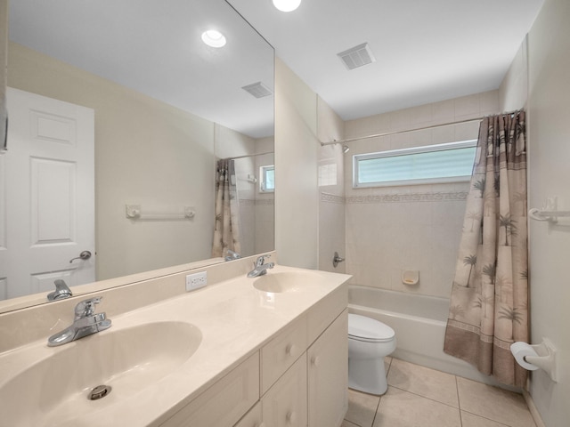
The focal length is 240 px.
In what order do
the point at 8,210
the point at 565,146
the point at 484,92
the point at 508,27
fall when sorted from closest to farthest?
the point at 8,210 → the point at 565,146 → the point at 508,27 → the point at 484,92

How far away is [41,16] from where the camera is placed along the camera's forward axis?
2.49 feet

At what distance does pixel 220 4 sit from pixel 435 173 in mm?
2368

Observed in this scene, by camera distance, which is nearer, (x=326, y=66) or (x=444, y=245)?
(x=326, y=66)

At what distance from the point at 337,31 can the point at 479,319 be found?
2.24 meters

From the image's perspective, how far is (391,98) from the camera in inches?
93.0

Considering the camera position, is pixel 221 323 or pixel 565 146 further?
pixel 565 146

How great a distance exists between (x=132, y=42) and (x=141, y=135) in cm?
39

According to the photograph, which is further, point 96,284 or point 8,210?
point 96,284

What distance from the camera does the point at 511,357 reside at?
1558mm

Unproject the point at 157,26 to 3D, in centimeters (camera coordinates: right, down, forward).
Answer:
(-60, -87, 111)

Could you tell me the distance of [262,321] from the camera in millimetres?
825

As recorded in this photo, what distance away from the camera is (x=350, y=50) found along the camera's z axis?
170 cm

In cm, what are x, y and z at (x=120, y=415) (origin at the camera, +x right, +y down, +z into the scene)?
(-30, 37, 43)

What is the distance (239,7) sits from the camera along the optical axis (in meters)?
1.39

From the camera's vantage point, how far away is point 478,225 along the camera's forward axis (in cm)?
178

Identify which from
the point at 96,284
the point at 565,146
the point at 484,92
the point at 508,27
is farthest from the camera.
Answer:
the point at 484,92

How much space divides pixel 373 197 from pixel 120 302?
8.24ft

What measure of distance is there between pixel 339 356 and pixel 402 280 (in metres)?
1.58

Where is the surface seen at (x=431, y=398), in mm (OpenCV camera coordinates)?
(988, 1252, 1611)

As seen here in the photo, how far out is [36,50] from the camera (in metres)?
0.75

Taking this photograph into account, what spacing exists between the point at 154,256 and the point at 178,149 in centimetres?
52

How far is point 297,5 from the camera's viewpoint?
135 centimetres
